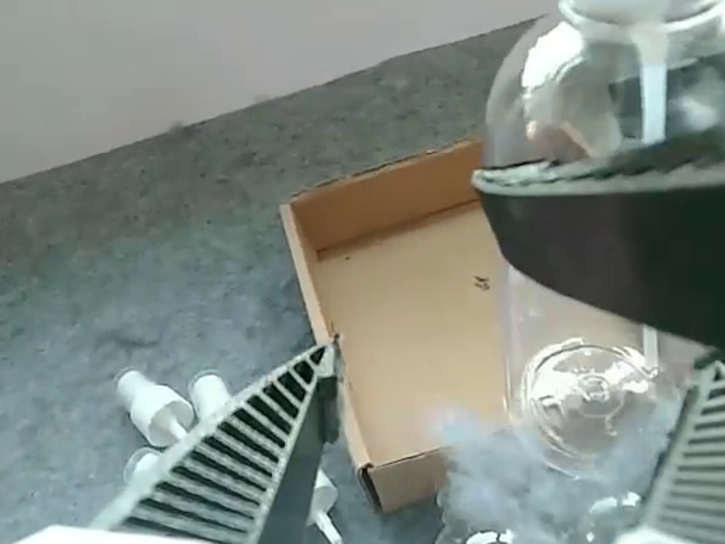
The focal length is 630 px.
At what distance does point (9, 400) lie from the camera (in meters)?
0.311

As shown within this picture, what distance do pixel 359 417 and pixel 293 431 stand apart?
16.7 cm

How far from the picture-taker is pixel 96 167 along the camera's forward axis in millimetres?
431

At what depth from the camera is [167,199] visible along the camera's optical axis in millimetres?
394

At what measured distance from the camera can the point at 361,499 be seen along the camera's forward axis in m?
0.247

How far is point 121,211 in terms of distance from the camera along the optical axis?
0.395 meters

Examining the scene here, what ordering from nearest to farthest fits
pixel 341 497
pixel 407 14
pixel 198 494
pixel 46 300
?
pixel 198 494
pixel 341 497
pixel 46 300
pixel 407 14

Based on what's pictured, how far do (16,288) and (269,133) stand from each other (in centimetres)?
18.0

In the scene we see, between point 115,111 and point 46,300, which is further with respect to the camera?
point 115,111

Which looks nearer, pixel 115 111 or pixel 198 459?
pixel 198 459

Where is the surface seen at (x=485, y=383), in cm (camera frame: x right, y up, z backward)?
(5.2, -4.7, -27.0)

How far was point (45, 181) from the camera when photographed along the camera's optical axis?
0.429 metres

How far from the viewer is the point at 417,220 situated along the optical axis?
33.3 centimetres

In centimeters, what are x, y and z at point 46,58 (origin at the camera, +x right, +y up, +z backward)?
(-19.8, 13.4, -39.5)

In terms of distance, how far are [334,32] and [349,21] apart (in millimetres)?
13

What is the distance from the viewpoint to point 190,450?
98mm

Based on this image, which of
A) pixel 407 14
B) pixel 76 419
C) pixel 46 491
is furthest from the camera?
pixel 407 14

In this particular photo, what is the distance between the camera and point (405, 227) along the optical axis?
0.333 metres

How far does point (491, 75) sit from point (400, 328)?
0.693ft

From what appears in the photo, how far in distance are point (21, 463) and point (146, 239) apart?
139 mm

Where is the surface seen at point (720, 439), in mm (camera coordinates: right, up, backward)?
(50, -24, -90)

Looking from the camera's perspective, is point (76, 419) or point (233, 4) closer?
point (76, 419)

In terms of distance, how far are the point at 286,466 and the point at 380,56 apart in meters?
0.391
